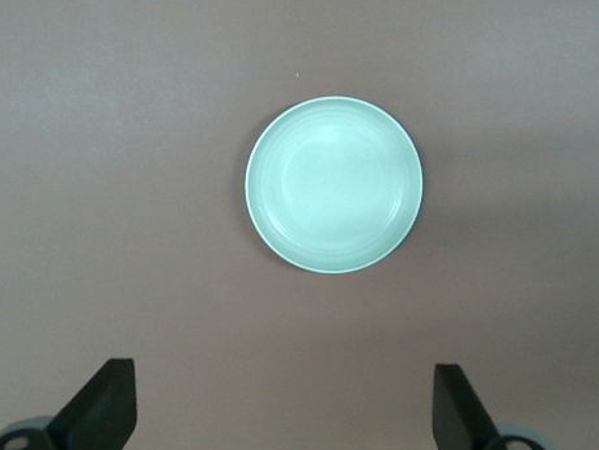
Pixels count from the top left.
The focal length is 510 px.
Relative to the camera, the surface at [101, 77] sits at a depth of 50.9 centimeters.
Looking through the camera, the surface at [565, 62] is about 49.0 centimeters away.
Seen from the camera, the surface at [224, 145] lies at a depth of 52.4 centimeters.
